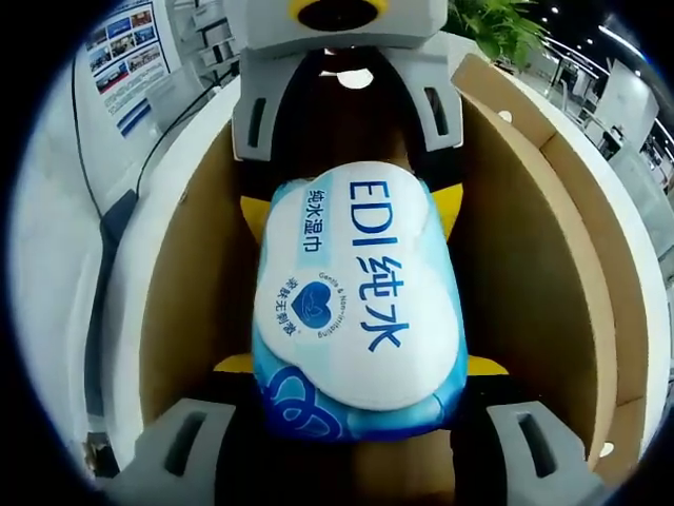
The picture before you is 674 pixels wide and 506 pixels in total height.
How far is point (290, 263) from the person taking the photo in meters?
0.08

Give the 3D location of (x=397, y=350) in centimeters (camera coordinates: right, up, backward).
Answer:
(1.5, -3.0, -6.7)

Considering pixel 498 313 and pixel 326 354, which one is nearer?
pixel 326 354

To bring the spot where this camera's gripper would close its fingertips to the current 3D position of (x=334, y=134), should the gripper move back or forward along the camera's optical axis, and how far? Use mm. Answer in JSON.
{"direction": "forward", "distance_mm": 40}

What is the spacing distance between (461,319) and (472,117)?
0.397ft

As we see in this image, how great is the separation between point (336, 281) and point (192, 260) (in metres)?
0.07

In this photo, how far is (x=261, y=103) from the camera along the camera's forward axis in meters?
0.08

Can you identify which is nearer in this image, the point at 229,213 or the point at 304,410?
the point at 304,410

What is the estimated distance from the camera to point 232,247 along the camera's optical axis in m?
0.12

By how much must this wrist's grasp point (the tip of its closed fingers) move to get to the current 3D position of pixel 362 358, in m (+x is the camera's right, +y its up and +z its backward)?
(-0.008, 0.023, 0.061)

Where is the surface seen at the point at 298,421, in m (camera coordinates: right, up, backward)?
(-0.019, -0.060, -0.063)

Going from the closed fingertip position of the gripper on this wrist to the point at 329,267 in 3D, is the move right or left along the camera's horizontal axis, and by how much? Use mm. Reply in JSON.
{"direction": "left", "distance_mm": 20}

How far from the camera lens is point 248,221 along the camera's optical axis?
0.12m

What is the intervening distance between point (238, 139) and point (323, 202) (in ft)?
0.20

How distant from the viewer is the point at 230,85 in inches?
16.94

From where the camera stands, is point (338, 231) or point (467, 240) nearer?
point (338, 231)

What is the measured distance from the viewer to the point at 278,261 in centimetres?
8.5

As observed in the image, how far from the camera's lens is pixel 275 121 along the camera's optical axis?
8.9cm

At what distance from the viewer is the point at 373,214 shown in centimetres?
9.4

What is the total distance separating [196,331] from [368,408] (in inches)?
3.15

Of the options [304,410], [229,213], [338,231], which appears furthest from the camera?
[229,213]

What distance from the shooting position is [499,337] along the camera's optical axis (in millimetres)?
92

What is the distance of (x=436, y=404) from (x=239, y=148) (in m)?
0.15

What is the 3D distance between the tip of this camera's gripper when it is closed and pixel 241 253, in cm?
10.0

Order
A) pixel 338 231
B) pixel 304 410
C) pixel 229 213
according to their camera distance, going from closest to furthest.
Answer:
pixel 304 410
pixel 338 231
pixel 229 213

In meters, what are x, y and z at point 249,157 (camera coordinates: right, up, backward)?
(-0.054, 0.052, -0.100)

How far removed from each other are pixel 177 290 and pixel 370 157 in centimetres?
18.7
